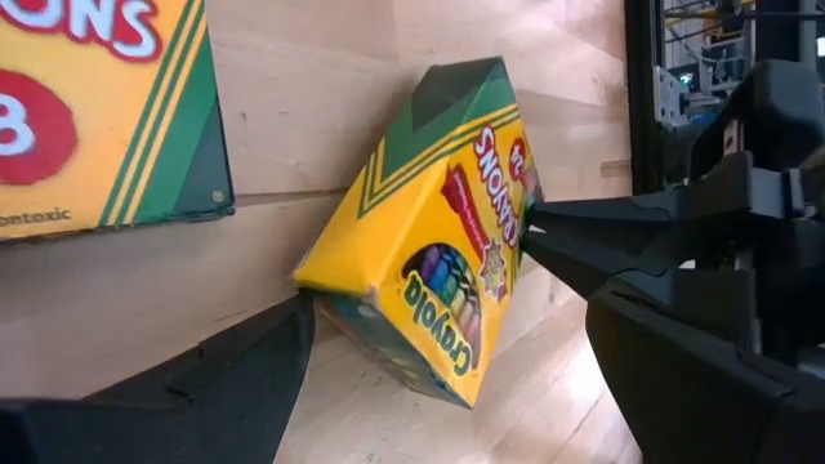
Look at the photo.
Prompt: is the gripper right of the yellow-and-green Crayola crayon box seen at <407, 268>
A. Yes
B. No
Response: A

